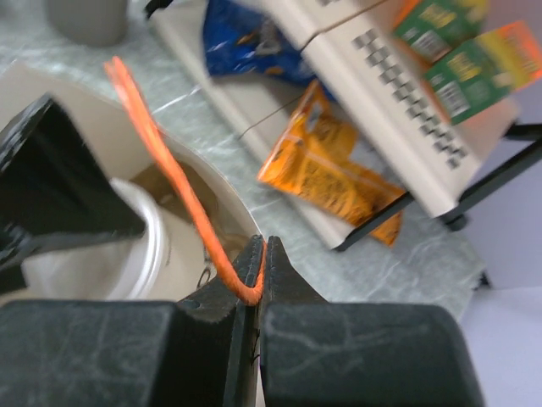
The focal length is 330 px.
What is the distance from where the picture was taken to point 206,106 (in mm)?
525

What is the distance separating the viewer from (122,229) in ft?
0.532

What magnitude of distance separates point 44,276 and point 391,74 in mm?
372

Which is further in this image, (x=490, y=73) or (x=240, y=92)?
(x=240, y=92)

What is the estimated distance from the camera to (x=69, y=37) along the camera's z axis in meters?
0.460

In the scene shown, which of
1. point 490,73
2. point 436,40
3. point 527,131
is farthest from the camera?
point 527,131

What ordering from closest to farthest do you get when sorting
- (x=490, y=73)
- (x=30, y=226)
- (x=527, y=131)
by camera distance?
(x=30, y=226), (x=490, y=73), (x=527, y=131)

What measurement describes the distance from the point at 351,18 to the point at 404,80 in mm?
94

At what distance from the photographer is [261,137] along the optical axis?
520mm

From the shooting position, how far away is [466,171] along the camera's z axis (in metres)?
0.377

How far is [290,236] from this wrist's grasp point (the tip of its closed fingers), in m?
0.373

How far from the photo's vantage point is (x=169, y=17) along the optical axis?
0.512m

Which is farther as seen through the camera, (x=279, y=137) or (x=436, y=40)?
(x=279, y=137)

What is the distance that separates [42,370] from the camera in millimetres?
30

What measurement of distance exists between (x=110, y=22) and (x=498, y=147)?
591 millimetres

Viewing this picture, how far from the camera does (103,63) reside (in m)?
0.476

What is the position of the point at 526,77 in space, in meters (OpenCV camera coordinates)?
(0.275, -0.137, 0.364)

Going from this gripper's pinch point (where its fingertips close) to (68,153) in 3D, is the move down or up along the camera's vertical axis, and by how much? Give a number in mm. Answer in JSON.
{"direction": "up", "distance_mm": 39}

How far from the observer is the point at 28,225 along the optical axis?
0.112 meters

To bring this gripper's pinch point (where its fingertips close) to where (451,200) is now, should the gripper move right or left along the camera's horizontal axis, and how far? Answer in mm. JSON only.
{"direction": "right", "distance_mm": 189}

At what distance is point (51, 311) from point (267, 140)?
0.500 metres

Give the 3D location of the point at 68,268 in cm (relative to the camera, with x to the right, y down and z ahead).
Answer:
(-11.9, 3.8, 18.9)

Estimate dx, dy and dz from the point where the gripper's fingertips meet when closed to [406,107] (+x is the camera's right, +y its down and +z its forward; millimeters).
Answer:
(149, -123, 219)

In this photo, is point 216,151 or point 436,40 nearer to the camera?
point 436,40

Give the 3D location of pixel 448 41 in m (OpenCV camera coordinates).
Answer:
(0.193, -0.181, 0.372)

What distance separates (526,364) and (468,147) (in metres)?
0.367

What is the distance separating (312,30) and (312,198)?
0.227 meters
